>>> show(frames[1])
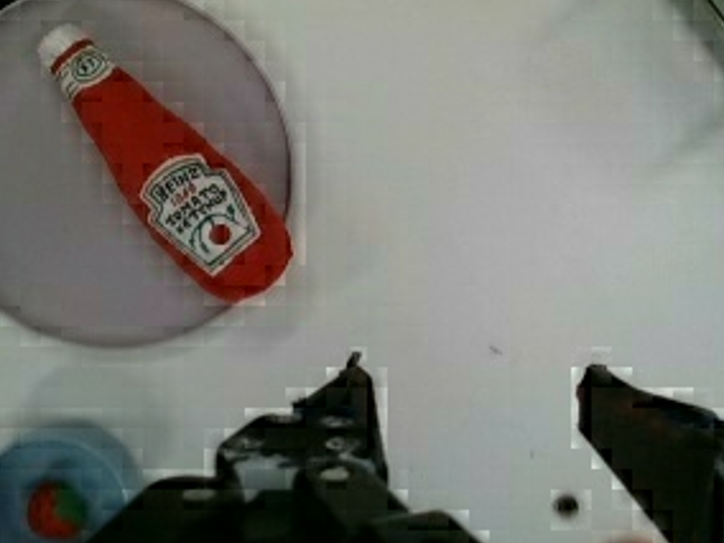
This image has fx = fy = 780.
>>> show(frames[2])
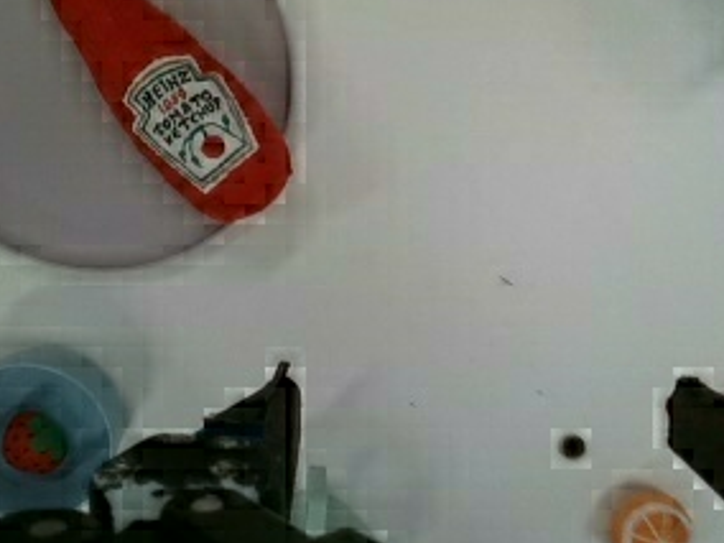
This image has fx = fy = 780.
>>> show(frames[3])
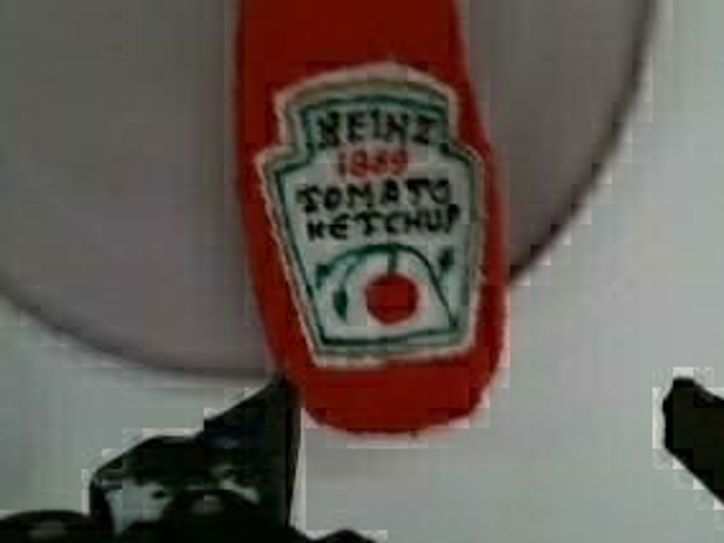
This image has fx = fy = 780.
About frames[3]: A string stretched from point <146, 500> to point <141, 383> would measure 14.2 cm.
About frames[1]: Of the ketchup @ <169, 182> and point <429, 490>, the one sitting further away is point <429, 490>.
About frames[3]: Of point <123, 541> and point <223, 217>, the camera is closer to point <123, 541>.
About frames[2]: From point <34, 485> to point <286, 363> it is 17.4 cm.
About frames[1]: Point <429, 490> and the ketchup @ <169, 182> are 27.5 cm apart.
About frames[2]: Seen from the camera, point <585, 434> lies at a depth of 49.5 cm.
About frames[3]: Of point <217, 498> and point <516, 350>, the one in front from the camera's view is point <217, 498>.
